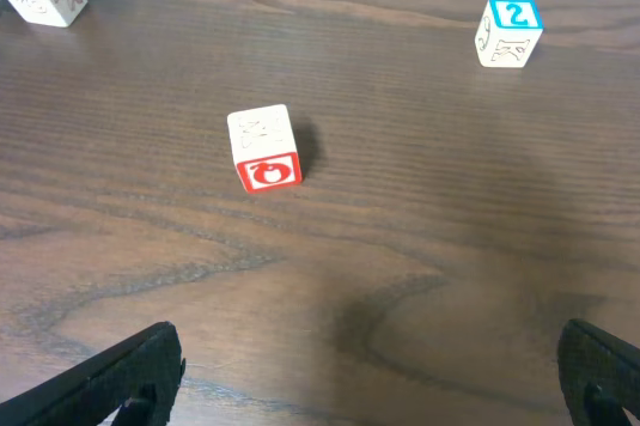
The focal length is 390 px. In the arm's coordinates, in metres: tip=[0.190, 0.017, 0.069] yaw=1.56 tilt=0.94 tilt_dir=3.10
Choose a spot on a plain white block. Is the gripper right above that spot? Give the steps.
Plain white block: pixel (58, 14)
Where the gripper would land: (355, 382)
Error right in the picture ~ -0.195 m
Error up in the picture ~ 0.212 m
Picture right, in the arm's axes = (cos(yaw), sin(yaw)) = (cos(1.56), sin(1.56)) = (0.011, 1.000)
Picture up, in the arm's axes = (-sin(yaw), cos(yaw)) = (-1.000, 0.011)
Move = error right * picture right + error up * picture up = -0.195 * (0.011, 1.000) + 0.212 * (-1.000, 0.011) = (-0.214, -0.193) m
Goal = tip + move = (0.190, 0.017) + (-0.214, -0.193) = (-0.024, -0.176) m
Distance to move = sqrt((-0.214)**2 + (-0.193)**2) = 0.288 m
Lined up (within 0.02 m)? 0.288 >= 0.02, so no
